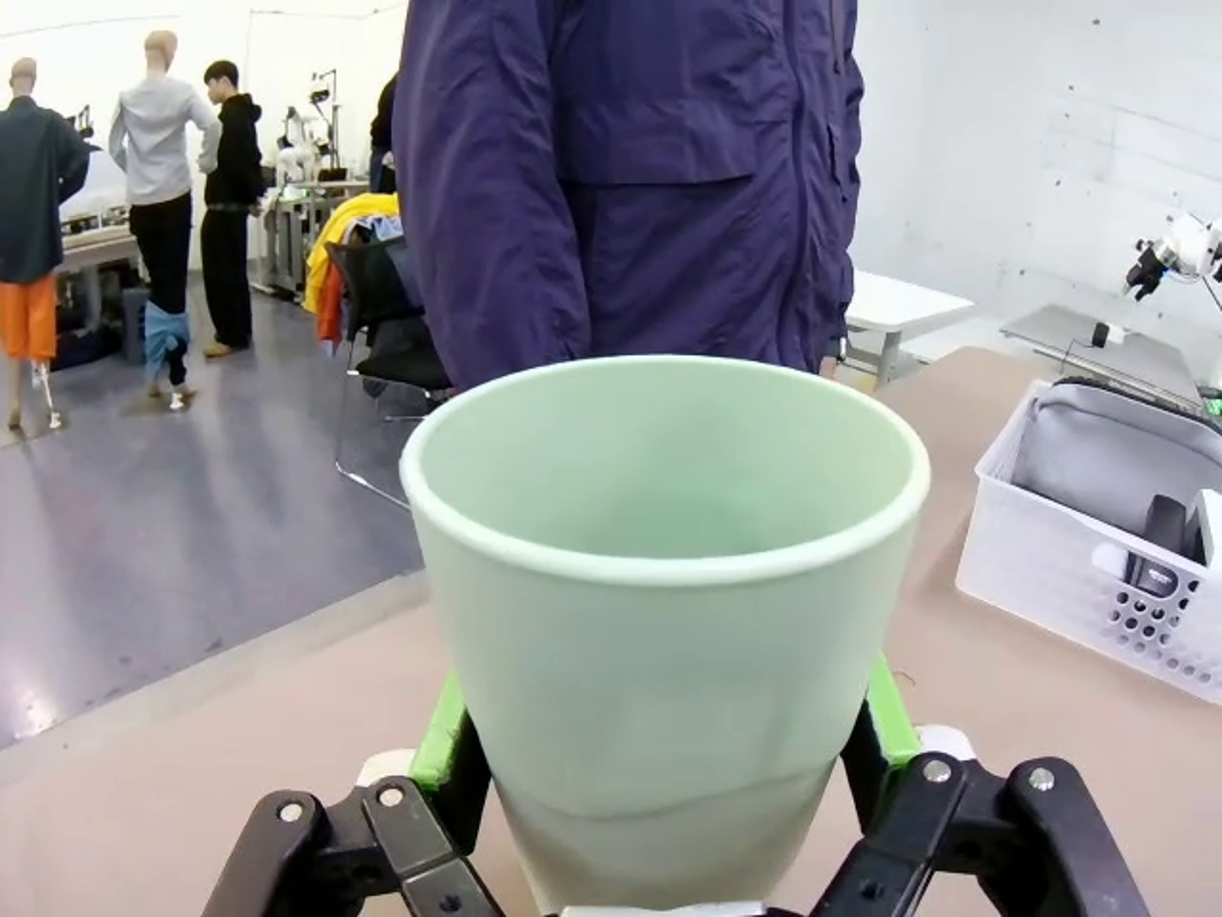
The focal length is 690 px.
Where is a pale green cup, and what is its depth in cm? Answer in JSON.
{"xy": [663, 539], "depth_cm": 15.0}
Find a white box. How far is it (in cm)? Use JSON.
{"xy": [1041, 562], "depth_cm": 32.2}
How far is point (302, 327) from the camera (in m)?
3.617
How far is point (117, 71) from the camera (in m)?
2.858
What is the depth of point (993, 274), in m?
2.845
